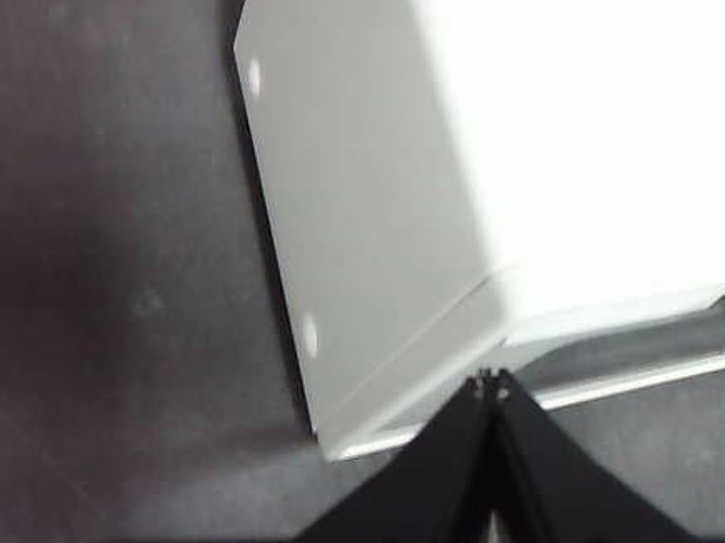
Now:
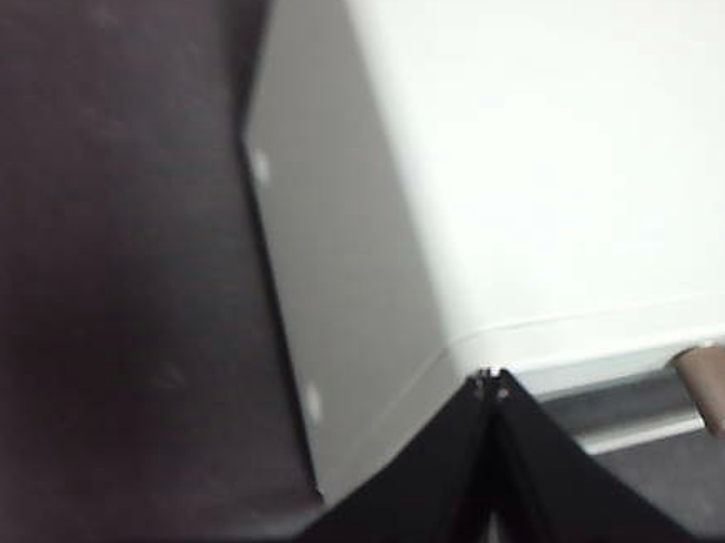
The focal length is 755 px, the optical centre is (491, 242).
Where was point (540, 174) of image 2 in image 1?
[587, 83]
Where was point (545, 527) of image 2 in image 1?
on the gripper
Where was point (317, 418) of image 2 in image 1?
[314, 354]
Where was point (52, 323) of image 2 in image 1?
[19, 241]
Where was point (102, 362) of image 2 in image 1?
[75, 285]
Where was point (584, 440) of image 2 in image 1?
[594, 385]
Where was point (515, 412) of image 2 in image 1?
on the gripper
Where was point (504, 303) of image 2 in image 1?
[548, 227]
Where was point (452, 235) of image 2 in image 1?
[490, 146]
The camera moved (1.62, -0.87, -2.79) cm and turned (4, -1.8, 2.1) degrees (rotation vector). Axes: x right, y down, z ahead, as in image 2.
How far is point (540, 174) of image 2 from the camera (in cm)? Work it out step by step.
In image 1: (587, 83)
Lens distortion: small
With the camera's turn undone = (587, 83) rotated by (-4, 1.8, -2.1) degrees = (605, 133)
Shift in x = 605 − 540 = 65 px
Pixels from centre = 605 − 491 = 114 px
Depth = (focal length × move right − pixels from centre × move ahead) ÷ shift = (755 × 1.62 − 114 × (-2.79)) ÷ 65 = (1223.1 − (-318.06)) ÷ 65 = 1541.16 ÷ 65 = 23.7 cm
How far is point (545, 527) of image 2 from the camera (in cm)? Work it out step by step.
In image 1: it moves with the camera, so can't triangulate
Estimated depth ≈ 8.1 cm
